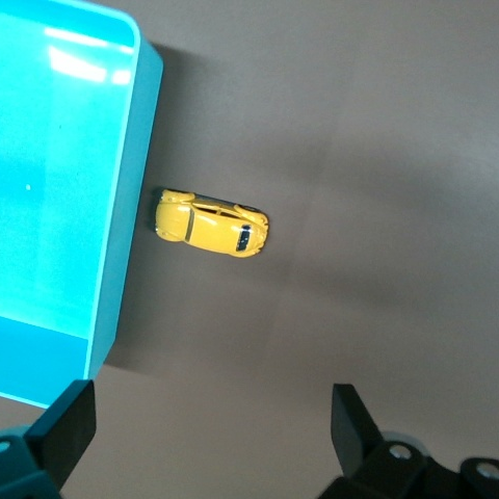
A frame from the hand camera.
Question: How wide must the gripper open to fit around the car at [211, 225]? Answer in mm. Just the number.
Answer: 50

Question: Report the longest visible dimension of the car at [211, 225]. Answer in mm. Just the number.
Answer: 108

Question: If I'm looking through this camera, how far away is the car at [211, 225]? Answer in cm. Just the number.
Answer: 36.3

